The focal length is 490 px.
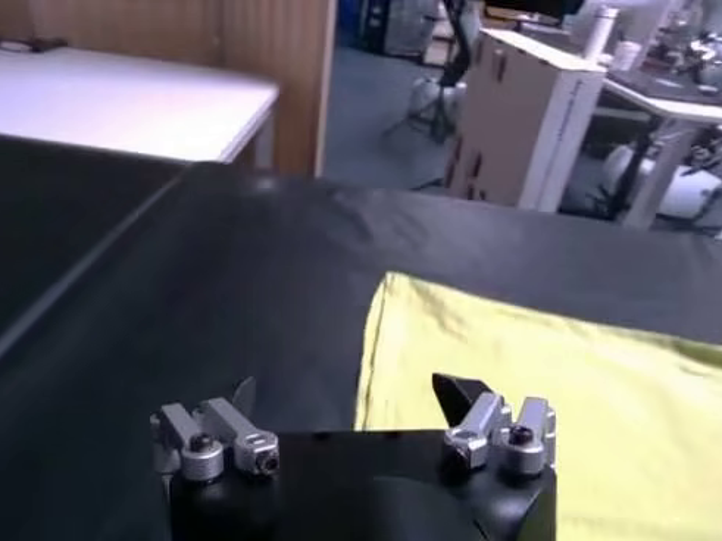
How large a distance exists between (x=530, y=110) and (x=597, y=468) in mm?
1140

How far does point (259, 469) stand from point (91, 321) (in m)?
0.290

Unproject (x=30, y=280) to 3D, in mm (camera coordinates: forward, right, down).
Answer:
(403, -291, 8)

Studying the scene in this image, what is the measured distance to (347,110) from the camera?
3.849 metres

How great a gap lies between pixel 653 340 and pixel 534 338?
0.111 m

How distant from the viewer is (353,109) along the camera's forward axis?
3907 millimetres

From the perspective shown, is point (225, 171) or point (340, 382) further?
point (225, 171)

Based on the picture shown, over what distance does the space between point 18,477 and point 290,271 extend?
10.76 inches

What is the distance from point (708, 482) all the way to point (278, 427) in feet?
0.921

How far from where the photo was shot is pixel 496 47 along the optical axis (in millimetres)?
1522

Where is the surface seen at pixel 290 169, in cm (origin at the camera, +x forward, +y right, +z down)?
(123.3, -18.3, -25.9)

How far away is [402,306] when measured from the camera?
445 millimetres

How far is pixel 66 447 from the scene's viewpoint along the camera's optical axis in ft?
0.913

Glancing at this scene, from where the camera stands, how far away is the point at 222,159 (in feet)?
2.440

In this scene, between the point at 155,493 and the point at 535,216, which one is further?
the point at 535,216

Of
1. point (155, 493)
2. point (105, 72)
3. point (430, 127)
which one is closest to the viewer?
point (155, 493)

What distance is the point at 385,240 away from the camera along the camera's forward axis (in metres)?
0.546

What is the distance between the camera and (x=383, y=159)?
3.082m

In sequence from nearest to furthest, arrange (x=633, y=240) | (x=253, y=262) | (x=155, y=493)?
1. (x=155, y=493)
2. (x=253, y=262)
3. (x=633, y=240)

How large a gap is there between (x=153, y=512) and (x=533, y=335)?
1.088ft

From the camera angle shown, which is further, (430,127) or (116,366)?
(430,127)

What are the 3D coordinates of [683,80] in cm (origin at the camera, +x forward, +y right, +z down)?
(158.8, 101.5, -60.1)

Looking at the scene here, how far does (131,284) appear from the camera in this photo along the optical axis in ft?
1.371
